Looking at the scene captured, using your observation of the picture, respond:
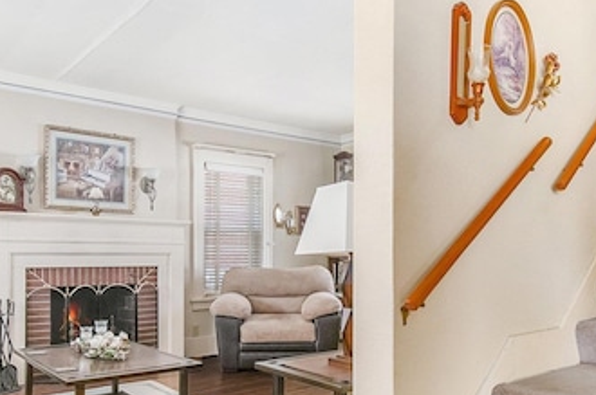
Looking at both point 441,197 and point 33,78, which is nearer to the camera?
point 441,197

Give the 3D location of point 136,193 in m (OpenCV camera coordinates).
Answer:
(-1.59, -0.02, 5.59)

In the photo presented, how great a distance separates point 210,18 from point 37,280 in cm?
276

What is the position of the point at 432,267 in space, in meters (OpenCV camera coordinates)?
(0.46, 0.24, 1.90)

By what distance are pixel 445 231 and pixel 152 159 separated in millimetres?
4258

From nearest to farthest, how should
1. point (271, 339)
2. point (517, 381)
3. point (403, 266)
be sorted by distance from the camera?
point (403, 266) → point (517, 381) → point (271, 339)

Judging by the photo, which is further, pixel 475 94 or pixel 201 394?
pixel 201 394

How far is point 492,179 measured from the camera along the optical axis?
2171 mm

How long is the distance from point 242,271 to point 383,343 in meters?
4.06

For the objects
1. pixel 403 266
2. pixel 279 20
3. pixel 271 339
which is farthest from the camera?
pixel 271 339

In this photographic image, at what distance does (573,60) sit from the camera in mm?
2602

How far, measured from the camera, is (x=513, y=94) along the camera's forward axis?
2.27 metres

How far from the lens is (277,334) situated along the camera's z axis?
505 centimetres

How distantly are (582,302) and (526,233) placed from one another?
55 centimetres

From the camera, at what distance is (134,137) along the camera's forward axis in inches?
221

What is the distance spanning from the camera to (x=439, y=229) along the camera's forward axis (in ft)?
6.41

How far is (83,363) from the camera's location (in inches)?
127

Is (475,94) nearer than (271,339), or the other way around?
(475,94)

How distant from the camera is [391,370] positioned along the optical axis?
69.0 inches

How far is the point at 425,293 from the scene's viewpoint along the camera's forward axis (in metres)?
1.79

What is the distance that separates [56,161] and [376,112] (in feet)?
13.4

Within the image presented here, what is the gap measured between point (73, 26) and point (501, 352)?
3.43 metres

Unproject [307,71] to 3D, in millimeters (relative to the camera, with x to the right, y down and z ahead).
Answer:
(85, -1041, 4852)
